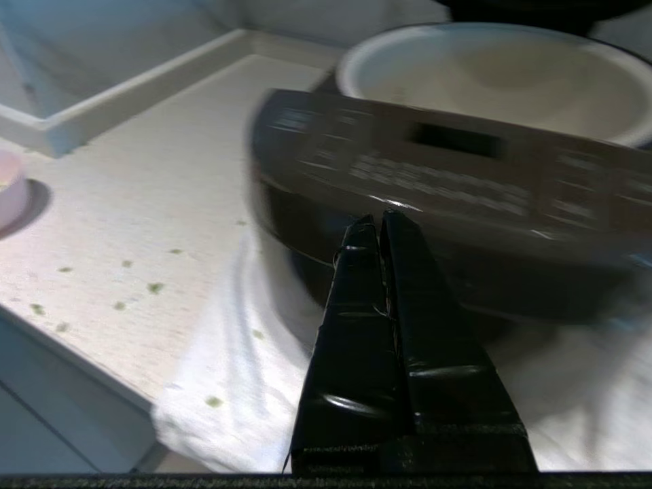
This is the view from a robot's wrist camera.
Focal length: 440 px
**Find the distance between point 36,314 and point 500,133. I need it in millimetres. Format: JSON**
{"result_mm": 393}

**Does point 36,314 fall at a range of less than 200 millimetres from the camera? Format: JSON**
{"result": false}

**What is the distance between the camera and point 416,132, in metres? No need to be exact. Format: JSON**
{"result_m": 0.20}

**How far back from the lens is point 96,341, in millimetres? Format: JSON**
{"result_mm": 363}

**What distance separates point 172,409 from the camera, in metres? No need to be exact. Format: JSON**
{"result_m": 0.32}

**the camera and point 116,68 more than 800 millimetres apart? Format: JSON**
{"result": false}

